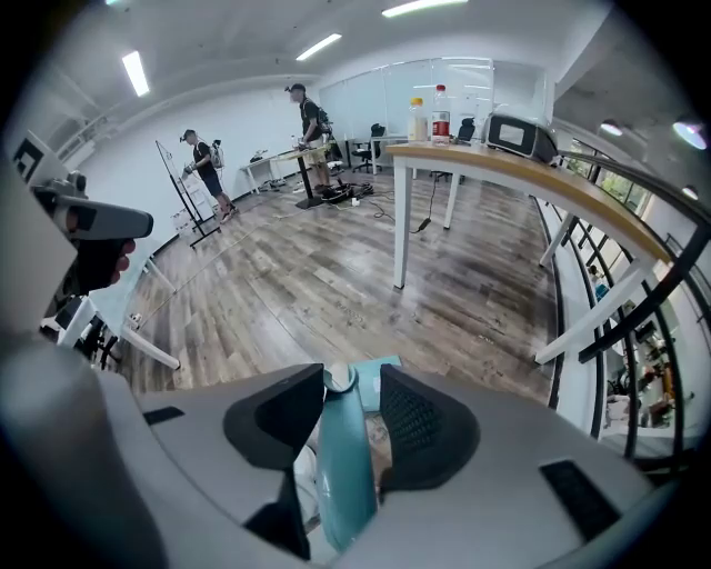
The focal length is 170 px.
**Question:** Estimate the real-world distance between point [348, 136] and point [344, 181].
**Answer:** ~7.0 feet

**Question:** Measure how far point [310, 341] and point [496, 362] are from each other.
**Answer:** ~3.2 feet

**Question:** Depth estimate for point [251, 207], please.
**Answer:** ~9.4 feet

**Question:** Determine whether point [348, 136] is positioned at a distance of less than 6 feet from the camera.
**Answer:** no

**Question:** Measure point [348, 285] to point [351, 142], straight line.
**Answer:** ~14.8 feet

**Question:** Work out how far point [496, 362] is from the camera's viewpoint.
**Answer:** ~2.1 feet

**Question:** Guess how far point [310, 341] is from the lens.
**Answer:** ~2.9 feet

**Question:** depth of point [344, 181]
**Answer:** ~9.8 feet

